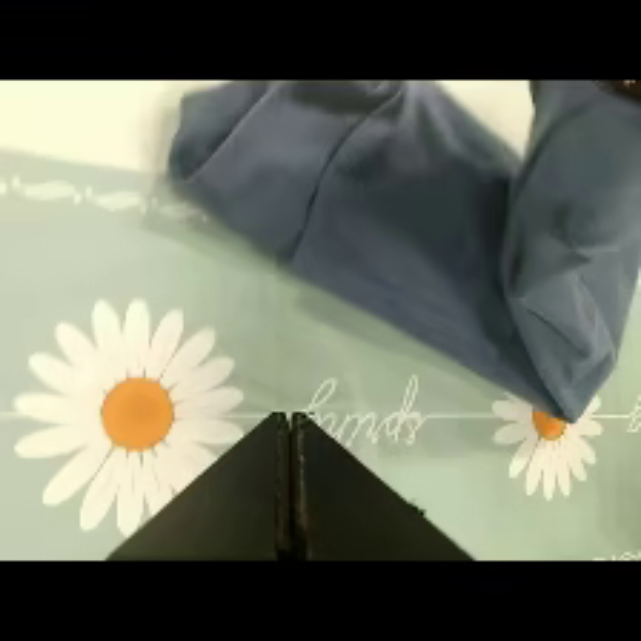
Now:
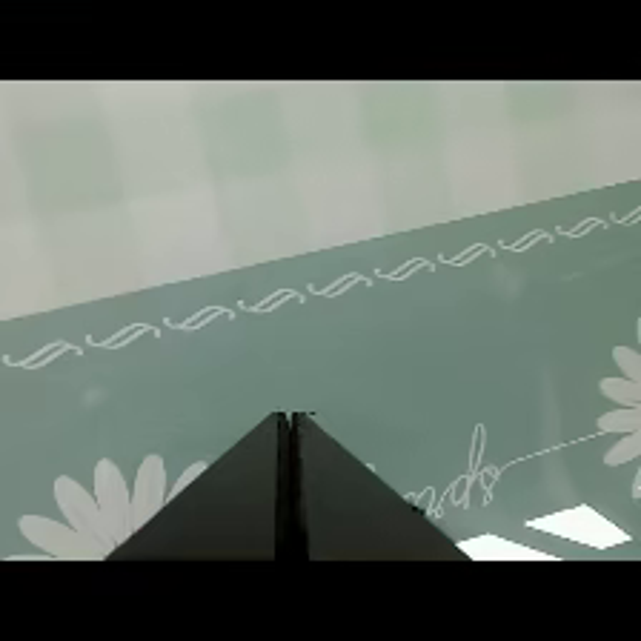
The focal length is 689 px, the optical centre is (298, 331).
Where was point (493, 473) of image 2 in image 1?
[418, 419]
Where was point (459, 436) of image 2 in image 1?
[398, 380]
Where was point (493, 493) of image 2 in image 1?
[416, 435]
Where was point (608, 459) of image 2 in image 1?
[496, 437]
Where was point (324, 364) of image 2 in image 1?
[314, 287]
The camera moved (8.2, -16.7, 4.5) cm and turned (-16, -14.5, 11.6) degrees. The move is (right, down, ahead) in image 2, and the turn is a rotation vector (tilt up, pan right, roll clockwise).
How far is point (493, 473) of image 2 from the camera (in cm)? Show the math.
In image 1: (418, 419)
Lens distortion: small
Corrected for the turn = (418, 419) rotated by (16, 14.5, -11.6) degrees = (609, 177)
Shift in y = 177 - 473 = -296 px
Pixels from centre = 177 - 331 = -154 px
Depth = (focal length × move down - pixels from centre × move ahead) / shift = (689 × (-16.7) - (-154) × 4.5) / (-296) = (-11506.3 - (-693)) / (-296) = -10813.3 / (-296) = 36.5 cm
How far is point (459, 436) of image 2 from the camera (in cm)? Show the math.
In image 1: (398, 380)
Lens distortion: small
Corrected for the turn = (398, 380) rotated by (16, 14.5, -11.6) degrees = (580, 139)
Shift in y = 139 - 436 = -297 px
Pixels from centre = 139 - 331 = -192 px
Depth = (focal length × move down - pixels from centre × move ahead) / shift = (689 × (-16.7) - (-192) × 4.5) / (-297) = (-11506.3 - (-864)) / (-297) = -10642.3 / (-297) = 35.8 cm
